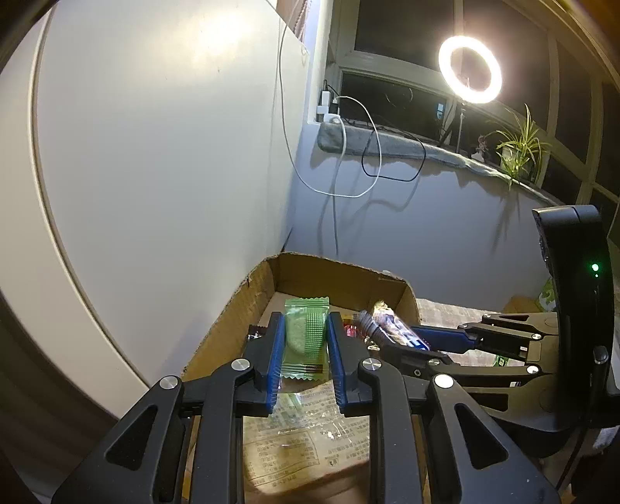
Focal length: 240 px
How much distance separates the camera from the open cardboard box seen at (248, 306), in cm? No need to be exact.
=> 23
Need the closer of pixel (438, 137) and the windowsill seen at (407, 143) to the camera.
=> windowsill seen at (407, 143)
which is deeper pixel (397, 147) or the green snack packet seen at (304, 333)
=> pixel (397, 147)
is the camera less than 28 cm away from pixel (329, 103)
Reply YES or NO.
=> NO.
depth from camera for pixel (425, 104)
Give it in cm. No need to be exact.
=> 104
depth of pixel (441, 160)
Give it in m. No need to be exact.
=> 0.54
